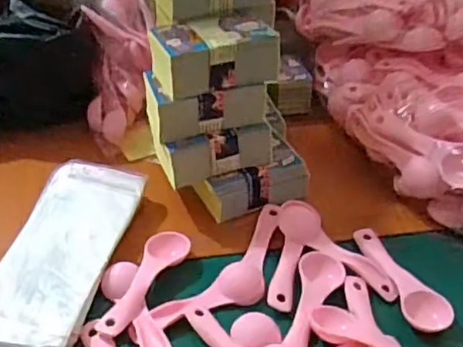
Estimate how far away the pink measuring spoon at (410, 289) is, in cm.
47.7
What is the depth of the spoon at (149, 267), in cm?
47.1
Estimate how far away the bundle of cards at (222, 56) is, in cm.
49.1
